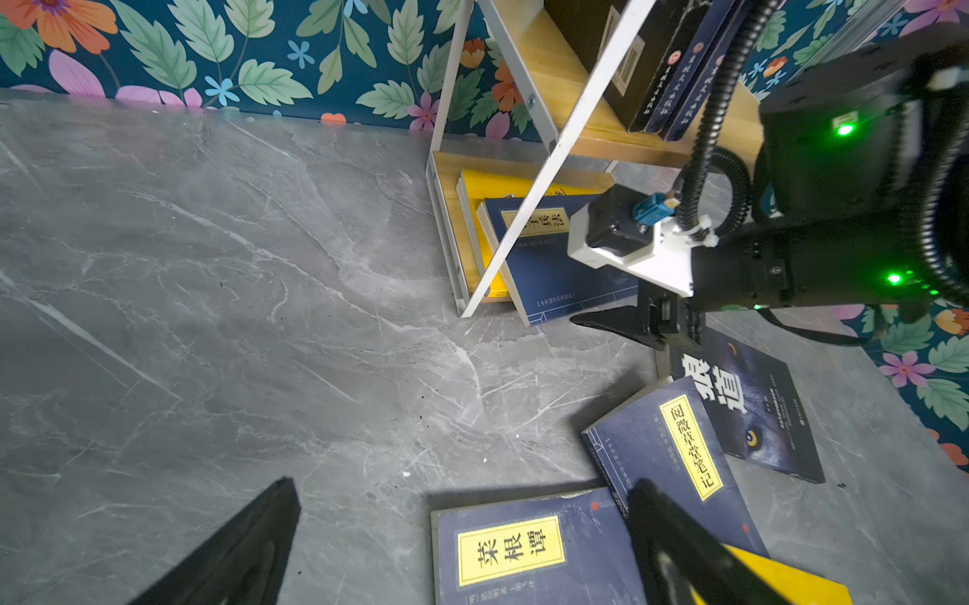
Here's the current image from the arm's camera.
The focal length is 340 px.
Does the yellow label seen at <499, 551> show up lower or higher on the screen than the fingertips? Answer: lower
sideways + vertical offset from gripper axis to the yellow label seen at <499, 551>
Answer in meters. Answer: 0.024 right, 0.185 down
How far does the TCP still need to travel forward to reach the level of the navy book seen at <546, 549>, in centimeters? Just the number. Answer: 9.6
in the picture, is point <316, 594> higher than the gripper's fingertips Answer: no
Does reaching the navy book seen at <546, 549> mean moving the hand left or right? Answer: right
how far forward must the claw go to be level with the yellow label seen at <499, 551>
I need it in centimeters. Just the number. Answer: 8.8
